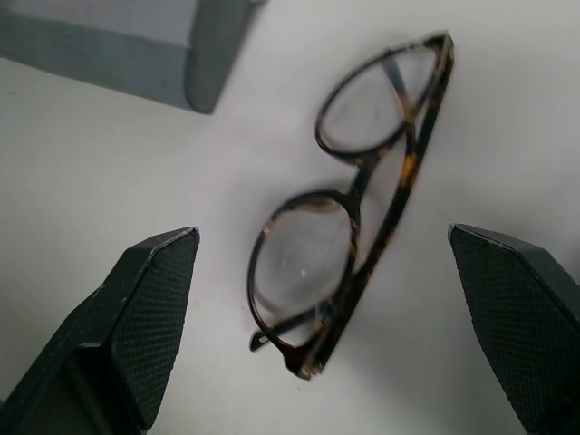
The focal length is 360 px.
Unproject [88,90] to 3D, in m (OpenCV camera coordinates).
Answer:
(-0.112, -0.071, 0.200)

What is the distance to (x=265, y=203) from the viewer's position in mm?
155

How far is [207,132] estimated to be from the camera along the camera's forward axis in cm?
17.4

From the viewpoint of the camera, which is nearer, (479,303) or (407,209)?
(479,303)

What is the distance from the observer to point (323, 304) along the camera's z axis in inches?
5.33

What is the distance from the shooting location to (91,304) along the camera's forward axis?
0.203ft

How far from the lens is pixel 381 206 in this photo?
5.58 inches

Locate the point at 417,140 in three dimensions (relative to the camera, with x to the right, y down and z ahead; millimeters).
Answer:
(52, -30, 142)

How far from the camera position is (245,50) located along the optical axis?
0.599 feet

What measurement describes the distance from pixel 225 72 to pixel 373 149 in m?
0.08

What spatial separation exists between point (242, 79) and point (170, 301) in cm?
13.2

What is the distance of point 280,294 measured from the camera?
0.14 m

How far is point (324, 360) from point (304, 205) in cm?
6.0

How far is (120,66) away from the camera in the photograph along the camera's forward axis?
0.17 m

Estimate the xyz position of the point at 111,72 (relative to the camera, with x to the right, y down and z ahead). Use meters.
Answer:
(-0.086, -0.070, 0.174)

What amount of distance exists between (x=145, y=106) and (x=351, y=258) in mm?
136

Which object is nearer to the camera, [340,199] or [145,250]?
[145,250]

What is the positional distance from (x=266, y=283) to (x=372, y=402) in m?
0.06

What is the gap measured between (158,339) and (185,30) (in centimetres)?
16.0

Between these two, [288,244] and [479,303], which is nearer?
[479,303]

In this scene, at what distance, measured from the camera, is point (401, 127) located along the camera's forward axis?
144 mm
